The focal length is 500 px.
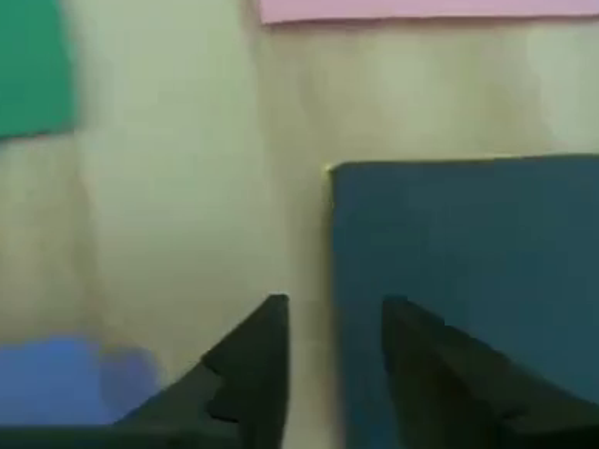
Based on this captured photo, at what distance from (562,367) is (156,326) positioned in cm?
11.1

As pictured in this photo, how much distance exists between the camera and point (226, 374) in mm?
69

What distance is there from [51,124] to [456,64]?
108 mm

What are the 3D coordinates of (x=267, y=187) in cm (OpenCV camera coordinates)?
(-0.8, -0.9, 12.4)

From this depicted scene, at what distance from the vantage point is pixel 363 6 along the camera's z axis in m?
0.14

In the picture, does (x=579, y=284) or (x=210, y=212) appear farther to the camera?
(x=579, y=284)

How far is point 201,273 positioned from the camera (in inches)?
4.62

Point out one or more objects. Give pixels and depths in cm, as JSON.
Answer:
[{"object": "dark grey sheet", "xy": [558, 264], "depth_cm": 14.4}]

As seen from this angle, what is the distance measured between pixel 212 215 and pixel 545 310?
0.10 metres

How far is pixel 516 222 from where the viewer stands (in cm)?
14.1

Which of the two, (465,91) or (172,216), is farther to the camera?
(465,91)

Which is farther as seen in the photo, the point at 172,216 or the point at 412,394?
the point at 172,216

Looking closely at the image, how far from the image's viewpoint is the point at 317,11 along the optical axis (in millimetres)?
133

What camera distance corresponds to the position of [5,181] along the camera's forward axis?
0.355ft

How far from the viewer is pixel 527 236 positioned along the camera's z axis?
0.14 m

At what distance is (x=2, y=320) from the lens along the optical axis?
10.5cm

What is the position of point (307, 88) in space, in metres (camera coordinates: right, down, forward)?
(0.002, -0.035, 0.131)

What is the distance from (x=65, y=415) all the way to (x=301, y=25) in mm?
108
